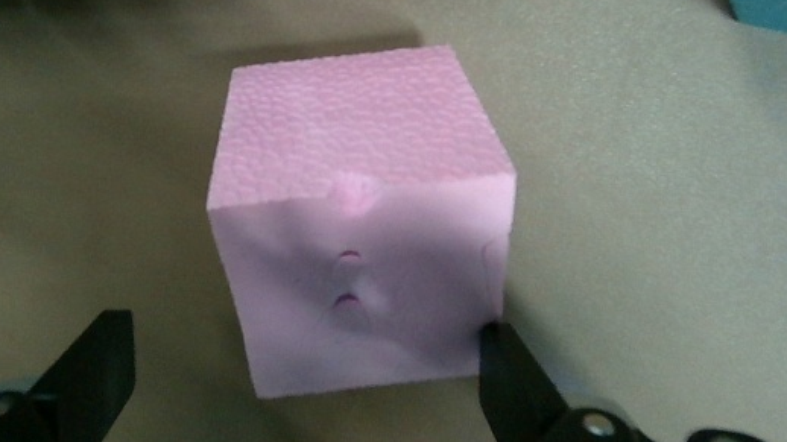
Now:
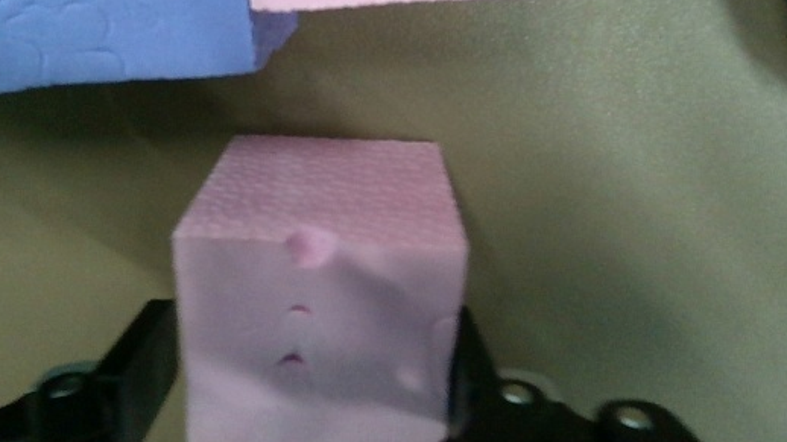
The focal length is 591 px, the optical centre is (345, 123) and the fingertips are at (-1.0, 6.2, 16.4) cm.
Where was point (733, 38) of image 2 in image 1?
out of view
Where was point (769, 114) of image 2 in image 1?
[679, 20]
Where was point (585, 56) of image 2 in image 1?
out of view
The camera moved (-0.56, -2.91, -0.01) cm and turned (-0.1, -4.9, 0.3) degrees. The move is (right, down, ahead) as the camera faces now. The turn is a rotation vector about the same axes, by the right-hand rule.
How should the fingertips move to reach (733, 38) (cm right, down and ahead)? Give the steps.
In image 1: out of view, so can't triangulate
Depth by eye ≈ 15.8 cm
Right of the camera = (x − centre x) × depth ÷ focal length = (733 − 345) × 15.8 ÷ 591 = 10.4 cm
Down from the camera = (y − centre y) × depth ÷ focal length = (38 − 123) × 15.8 ÷ 591 = -2.3 cm
From the fingertips = (right, down, depth) − fingertips = (10.4, -2.3, 15.8) − (-1.0, 6.2, 16.4) = (11.4, -8.5, -0.6) cm
Between the fingers? no
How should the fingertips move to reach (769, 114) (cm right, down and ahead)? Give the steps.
In image 1: (679, 20)
Lens distortion: small
With the camera's turn undone = (679, 20) rotated by (0.1, 4.9, -0.3) degrees = (749, 11)
Shift in y = 11 − 114 = -103 px
Pixels from centre = 11 − 123 = -112 px
Depth = (focal length × move down − pixels from centre × move ahead) ÷ shift = (591 × (-2.91) − (-112) × (-0.01)) ÷ (-103) = (-1719.81 − 1.12) ÷ (-103) = -1720.93 ÷ (-103) = 16.7 cm
Right of the camera = (x − centre x) × depth ÷ focal length = (769 − 345) × 16.7 ÷ 591 = 12.0 cm
Down from the camera = (y − centre y) × depth ÷ focal length = (114 − 123) × 16.7 ÷ 591 = -0.3 cm
From the fingertips = (right, down, depth) − fingertips = (12.0, -0.3, 16.7) − (-1.0, 6.2, 16.4) = (13.0, -6.5, 0.3) cm
Between the fingers? no
